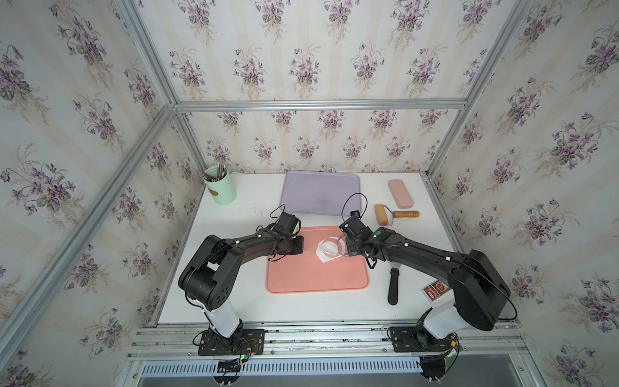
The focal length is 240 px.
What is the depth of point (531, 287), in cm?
73.4
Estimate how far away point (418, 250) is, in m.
0.536
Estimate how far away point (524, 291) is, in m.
0.756
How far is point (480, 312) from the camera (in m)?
0.436
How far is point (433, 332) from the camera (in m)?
0.625
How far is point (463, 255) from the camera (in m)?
0.483
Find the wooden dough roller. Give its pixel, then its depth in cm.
(396, 213), 104.2 cm
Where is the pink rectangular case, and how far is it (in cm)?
(402, 197), 111.0 cm
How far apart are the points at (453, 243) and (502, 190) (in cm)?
28.4
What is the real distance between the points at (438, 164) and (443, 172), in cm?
4.4
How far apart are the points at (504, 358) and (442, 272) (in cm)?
55.9
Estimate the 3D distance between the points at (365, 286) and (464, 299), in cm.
43.8
